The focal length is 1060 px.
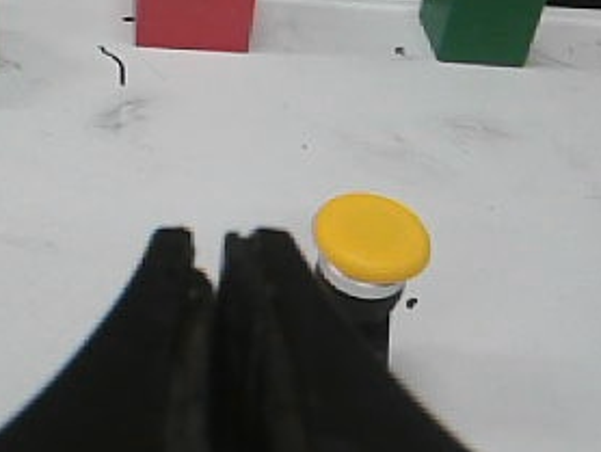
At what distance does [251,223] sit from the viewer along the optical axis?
0.443 metres

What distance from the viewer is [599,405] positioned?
405mm

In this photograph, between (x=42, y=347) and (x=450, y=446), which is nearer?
(x=450, y=446)

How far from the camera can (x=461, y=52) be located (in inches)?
22.04

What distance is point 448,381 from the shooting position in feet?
1.315

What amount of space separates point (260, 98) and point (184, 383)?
0.430 metres

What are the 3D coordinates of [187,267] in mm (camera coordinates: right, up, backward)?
(-12, -4, -112)

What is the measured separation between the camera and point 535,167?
50.7 centimetres

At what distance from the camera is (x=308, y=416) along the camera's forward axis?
0.084m

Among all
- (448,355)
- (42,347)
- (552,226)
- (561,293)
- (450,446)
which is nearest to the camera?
(450,446)

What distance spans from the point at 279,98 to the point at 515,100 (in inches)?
4.87

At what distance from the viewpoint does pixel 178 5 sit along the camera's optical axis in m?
0.512

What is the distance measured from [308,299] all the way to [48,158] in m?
0.366

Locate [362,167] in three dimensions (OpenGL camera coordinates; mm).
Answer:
(28, 26, -484)

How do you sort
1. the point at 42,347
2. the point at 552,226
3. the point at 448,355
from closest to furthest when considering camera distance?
1. the point at 42,347
2. the point at 448,355
3. the point at 552,226

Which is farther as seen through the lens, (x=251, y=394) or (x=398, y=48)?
(x=398, y=48)

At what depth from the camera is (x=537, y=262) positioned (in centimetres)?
45.7

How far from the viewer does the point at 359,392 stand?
0.088 m

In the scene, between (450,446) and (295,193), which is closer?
(450,446)

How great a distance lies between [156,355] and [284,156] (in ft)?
1.287

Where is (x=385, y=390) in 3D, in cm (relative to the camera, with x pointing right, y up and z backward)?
(0.7, -1.3, -8.9)

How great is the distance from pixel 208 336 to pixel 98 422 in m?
0.025

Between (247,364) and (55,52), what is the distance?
0.435 meters
